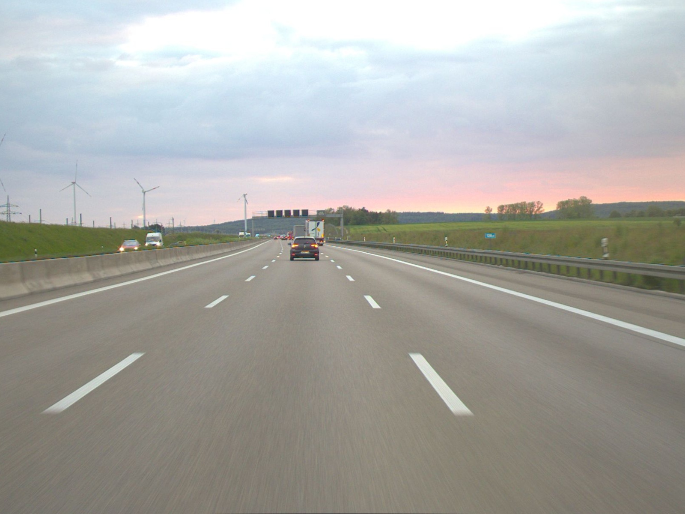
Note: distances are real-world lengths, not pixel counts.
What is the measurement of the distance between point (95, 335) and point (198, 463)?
1198 centimetres

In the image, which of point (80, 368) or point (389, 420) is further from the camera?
point (80, 368)

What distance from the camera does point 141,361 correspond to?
1725cm

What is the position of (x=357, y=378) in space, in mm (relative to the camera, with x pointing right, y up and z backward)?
(161, -1267, -15380)

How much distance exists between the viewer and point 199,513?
7.95 metres

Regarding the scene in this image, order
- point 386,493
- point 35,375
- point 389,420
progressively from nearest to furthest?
1. point 386,493
2. point 389,420
3. point 35,375

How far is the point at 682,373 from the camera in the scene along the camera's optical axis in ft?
52.7

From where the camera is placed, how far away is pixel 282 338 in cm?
2099

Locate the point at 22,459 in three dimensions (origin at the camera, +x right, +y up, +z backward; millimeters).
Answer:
(-2168, -1360, -9915)

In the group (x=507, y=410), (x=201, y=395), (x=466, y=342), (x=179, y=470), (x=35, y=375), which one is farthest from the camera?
(x=466, y=342)

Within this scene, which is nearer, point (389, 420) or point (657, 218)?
point (389, 420)

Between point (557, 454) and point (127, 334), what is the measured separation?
12192 mm

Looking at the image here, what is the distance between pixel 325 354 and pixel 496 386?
4121mm

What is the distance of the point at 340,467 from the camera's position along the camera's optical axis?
949 cm

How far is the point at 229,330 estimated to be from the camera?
22.8 metres

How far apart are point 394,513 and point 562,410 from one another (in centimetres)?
488

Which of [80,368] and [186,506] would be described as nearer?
[186,506]

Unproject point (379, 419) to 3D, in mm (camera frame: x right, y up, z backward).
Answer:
(298, -1322, -11995)

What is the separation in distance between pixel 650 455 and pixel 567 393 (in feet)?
12.9

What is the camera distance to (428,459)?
9.87m

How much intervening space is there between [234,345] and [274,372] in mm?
3766

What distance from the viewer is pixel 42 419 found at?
1181cm

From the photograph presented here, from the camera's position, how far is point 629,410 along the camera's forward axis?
1263 cm
